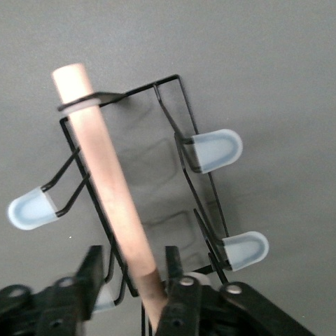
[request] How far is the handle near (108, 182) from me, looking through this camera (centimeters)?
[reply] It's about 11.9 centimeters away.
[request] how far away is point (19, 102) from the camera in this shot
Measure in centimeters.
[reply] Estimated at 26.7 centimeters.
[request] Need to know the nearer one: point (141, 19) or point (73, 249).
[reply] Point (141, 19) is closer.
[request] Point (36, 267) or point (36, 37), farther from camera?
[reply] I'd go with point (36, 267).
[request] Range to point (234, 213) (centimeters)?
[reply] 31.3 centimeters, roughly.
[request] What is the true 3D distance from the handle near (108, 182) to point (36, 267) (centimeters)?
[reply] Estimated: 25.4 centimeters.
